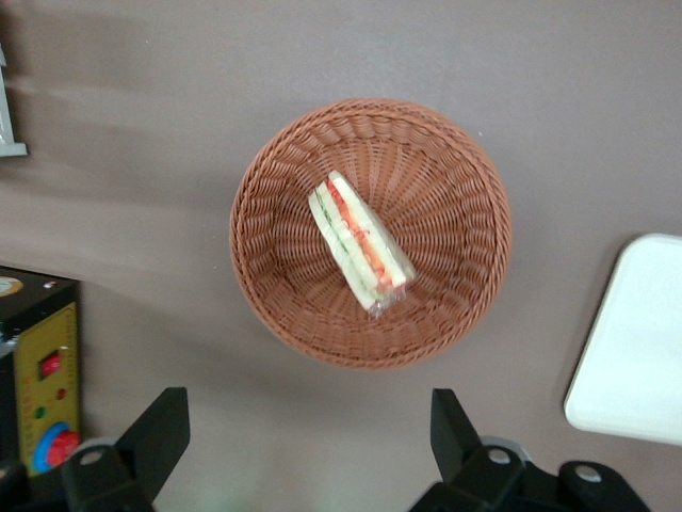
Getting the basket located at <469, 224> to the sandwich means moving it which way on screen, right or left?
left

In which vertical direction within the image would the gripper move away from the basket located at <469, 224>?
down

